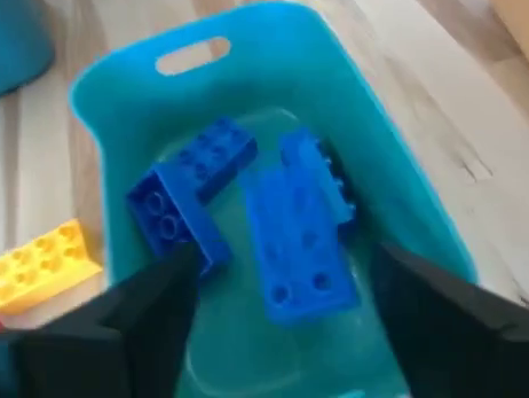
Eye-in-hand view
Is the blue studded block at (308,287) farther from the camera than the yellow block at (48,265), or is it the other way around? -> The yellow block
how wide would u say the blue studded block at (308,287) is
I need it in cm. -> 4.1 cm
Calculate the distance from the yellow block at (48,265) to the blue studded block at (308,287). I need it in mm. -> 158 mm
